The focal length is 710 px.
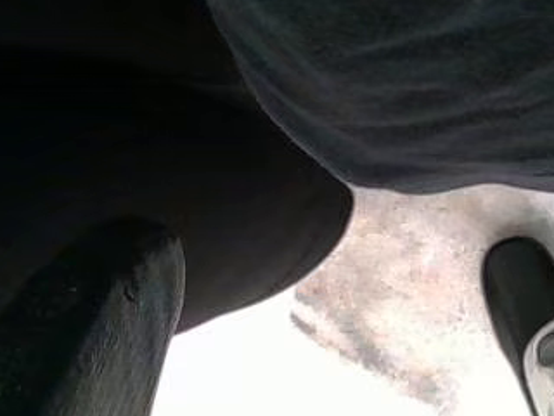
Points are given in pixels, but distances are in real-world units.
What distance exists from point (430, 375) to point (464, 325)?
0.180 ft

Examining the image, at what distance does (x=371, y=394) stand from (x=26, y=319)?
0.59 metres

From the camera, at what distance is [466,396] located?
0.61 meters

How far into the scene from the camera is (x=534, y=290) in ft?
1.83

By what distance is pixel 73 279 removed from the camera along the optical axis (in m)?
0.08

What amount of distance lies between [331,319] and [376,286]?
0.05m

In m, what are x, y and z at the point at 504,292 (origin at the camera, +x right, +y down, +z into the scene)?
(0.187, 0.069, 0.565)

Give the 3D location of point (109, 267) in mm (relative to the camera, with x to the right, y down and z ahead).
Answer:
(-19, 7, 84)

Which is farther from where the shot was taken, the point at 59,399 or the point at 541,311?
the point at 541,311

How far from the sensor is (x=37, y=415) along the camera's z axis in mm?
63

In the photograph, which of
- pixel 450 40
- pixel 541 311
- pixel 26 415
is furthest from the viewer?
pixel 541 311

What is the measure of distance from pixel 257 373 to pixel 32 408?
2.013 feet

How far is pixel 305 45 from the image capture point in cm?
9.4

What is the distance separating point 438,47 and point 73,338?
2.13 inches

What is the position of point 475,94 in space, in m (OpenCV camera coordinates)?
(0.029, -0.016, 0.099)

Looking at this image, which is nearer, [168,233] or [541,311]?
[168,233]

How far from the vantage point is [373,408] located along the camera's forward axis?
2.069ft

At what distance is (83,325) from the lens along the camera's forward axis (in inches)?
2.92

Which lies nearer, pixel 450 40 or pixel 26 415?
pixel 26 415

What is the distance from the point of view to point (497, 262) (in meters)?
0.58

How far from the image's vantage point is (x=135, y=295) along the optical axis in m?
0.09

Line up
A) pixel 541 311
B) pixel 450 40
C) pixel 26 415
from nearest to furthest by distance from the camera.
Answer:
pixel 26 415 < pixel 450 40 < pixel 541 311
